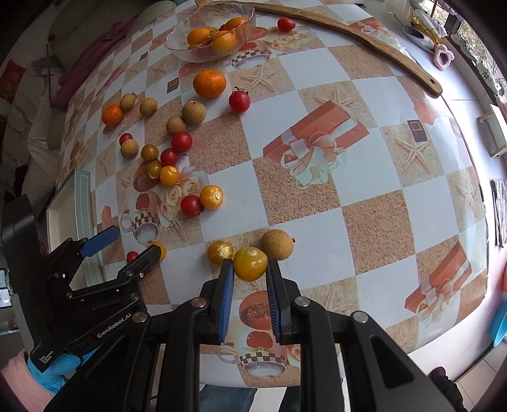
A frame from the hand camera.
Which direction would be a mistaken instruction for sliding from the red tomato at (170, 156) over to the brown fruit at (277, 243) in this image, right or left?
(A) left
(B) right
(A) left
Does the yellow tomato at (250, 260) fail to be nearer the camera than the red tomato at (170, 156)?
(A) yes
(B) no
(B) no
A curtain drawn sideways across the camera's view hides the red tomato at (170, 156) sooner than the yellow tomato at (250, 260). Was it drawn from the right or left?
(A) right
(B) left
(B) left
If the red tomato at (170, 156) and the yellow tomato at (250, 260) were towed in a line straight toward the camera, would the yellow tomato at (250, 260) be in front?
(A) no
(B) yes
(B) yes
